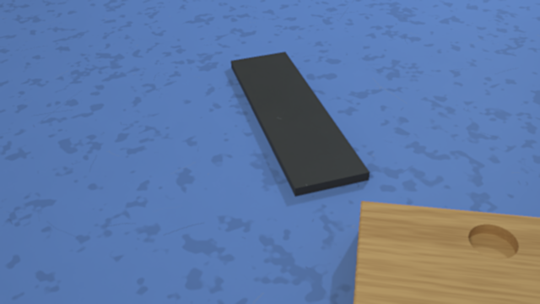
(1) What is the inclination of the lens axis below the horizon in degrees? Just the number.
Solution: 37
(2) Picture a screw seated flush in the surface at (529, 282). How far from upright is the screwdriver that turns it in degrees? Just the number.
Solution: 0
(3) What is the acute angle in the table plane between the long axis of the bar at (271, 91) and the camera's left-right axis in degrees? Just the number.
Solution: 74
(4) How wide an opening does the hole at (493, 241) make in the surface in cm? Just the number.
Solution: 1.4
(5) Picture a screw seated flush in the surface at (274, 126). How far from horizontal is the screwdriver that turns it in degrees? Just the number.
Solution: 90
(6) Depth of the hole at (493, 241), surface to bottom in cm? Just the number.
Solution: 0.4
